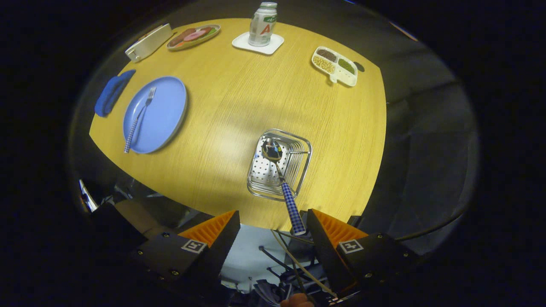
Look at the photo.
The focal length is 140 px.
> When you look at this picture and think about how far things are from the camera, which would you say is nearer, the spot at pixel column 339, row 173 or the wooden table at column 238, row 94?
The wooden table at column 238, row 94.
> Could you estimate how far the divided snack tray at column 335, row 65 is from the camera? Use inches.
~11.5 inches.
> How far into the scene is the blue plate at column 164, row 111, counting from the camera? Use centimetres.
~22.3 centimetres.
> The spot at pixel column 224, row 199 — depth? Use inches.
~10.2 inches.
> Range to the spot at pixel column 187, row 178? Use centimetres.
~24.4 centimetres.
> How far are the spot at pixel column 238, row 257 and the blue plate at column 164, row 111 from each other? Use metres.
~1.366 metres.
